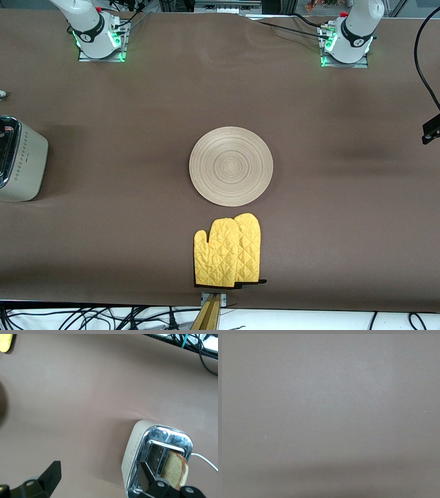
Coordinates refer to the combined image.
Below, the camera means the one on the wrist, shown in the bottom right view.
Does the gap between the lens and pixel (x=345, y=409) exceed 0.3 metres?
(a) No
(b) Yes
b
